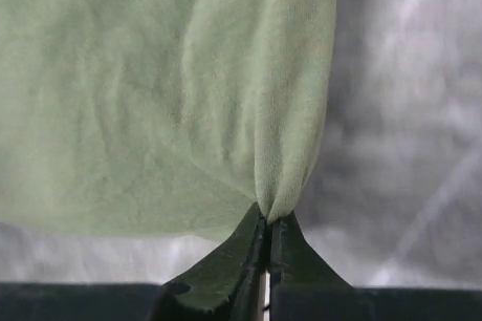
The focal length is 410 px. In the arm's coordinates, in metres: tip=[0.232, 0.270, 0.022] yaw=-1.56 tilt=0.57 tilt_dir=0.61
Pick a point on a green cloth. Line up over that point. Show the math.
Green cloth: at (141, 70)
Going straight down, the gripper lands at: (283, 198)
Offset right in the image ≈ -0.056 m
Offset up in the image ≈ 0.047 m
Image right, in the arm's axes = (cos(yaw), sin(yaw)) = (cos(-1.56), sin(-1.56)) = (0.011, -1.000)
Image up, in the arm's axes = (-sin(yaw), cos(yaw)) = (1.000, 0.011)
Move = offset right × image right + offset up × image up = -0.056 × (0.011, -1.000) + 0.047 × (1.000, 0.011) = (0.046, 0.057) m
Target = tip + move = (0.232, 0.270) + (0.046, 0.057) = (0.278, 0.327) m
Length of the move = √(0.046² + 0.057²) = 0.073 m
Lined up already (within 0.02 m)? 0.073 ≥ 0.02, so no
